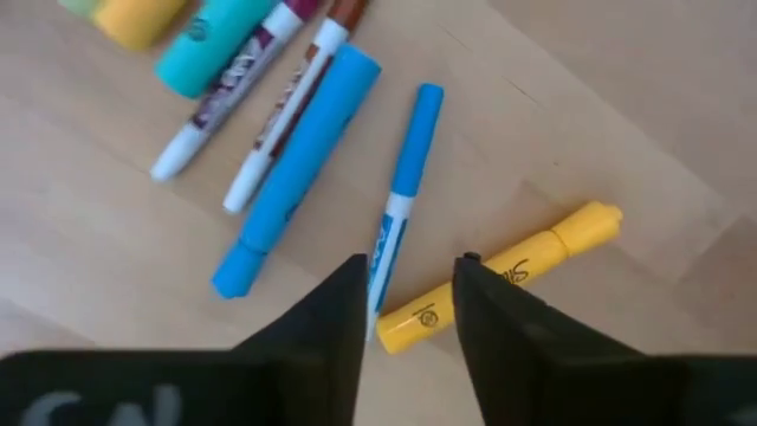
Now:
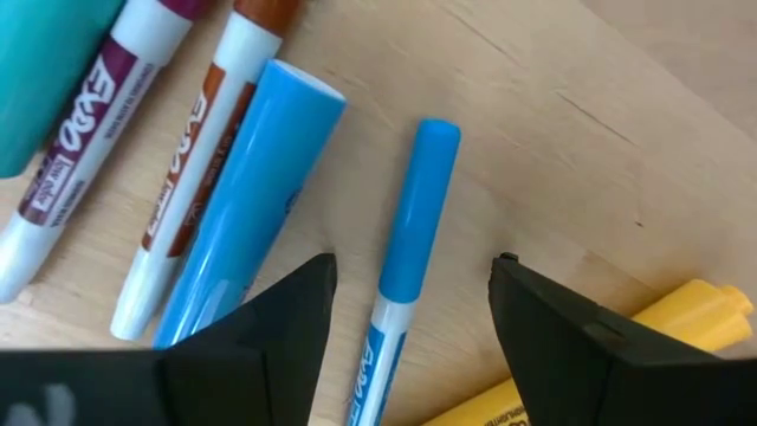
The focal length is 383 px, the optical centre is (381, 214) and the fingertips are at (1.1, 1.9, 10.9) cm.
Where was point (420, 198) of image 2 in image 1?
[418, 129]
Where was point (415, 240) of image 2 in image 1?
[415, 155]
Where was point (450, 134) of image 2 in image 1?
[437, 93]
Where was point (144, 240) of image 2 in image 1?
[256, 145]
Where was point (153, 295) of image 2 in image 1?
[255, 181]
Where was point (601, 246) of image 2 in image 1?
[532, 177]
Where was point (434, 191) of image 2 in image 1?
[427, 125]
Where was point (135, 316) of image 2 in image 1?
[242, 196]
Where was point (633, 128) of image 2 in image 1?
[547, 102]
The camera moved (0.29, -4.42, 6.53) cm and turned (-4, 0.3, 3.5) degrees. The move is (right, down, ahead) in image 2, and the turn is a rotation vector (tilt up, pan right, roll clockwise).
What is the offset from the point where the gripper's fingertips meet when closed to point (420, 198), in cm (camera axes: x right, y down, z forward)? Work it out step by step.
In image 1: (418, 129)
Lens distortion: small
Without the rotation = (418, 129) rotated by (4, -0.3, -3.5) degrees = (410, 98)
Shift in y = 98 - 198 = -100 px
Pixels from centre = 98 - 214 = -116 px
Depth = (focal length × move down - pixels from centre × move ahead) / shift = (383 × (-4.42) - (-116) × 6.53) / (-100) = (-1692.86 - (-757.48)) / (-100) = -935.38 / (-100) = 9.4 cm
Right of the camera = (x - centre x) × depth / focal length = (420 - 381) × 9.4 / 383 = 1.0 cm
Down from the camera = (y - centre y) × depth / focal length = (198 - 214) × 9.4 / 383 = -0.4 cm
From the fingertips = (right, down, depth) - fingertips = (1.0, -0.4, 9.4) - (1.1, 1.9, 10.9) = (-0.1, -2.3, -1.5) cm
Between the fingers? no
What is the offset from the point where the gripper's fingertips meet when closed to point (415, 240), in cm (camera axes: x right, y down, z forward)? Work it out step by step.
In image 1: (415, 155)
Lens distortion: small
Without the rotation = (415, 155) rotated by (4, -0.3, -3.5) degrees = (409, 125)
Shift in y = 125 - 240 = -115 px
Pixels from centre = 125 - 214 = -89 px
Depth = (focal length × move down - pixels from centre × move ahead) / shift = (383 × (-4.42) - (-89) × 6.53) / (-115) = (-1692.86 - (-581.17)) / (-115) = -1111.69 / (-115) = 9.7 cm
Right of the camera = (x - centre x) × depth / focal length = (415 - 381) × 9.7 / 383 = 0.9 cm
Down from the camera = (y - centre y) × depth / focal length = (240 - 214) × 9.7 / 383 = 0.7 cm
From the fingertips = (right, down, depth) - fingertips = (0.9, 0.7, 9.7) - (1.1, 1.9, 10.9) = (-0.2, -1.2, -1.2) cm
Between the fingers? maybe
